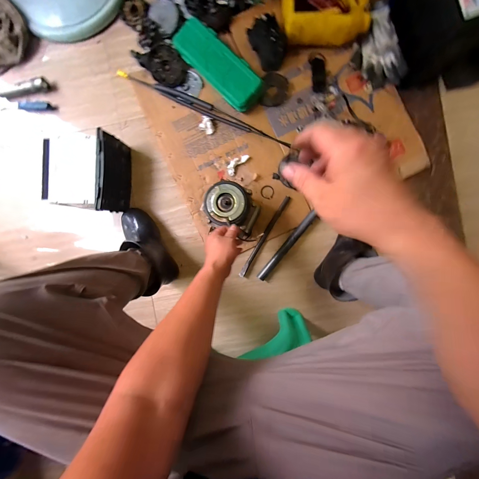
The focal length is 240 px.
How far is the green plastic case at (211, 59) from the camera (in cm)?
65.4
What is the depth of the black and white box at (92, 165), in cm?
66.2
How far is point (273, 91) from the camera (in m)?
0.660
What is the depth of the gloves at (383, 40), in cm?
63.5
